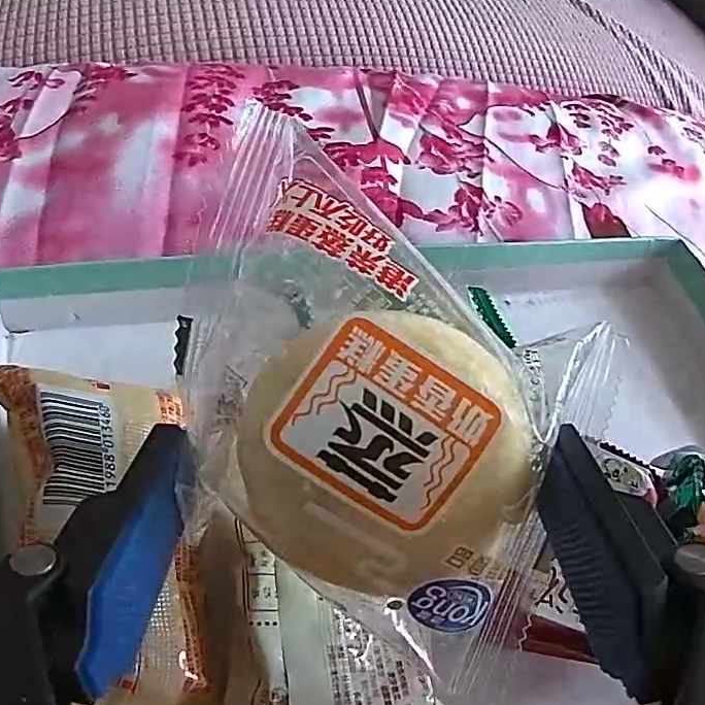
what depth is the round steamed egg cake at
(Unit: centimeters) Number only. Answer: 9.6
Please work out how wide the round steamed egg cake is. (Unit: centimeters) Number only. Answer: 4.9
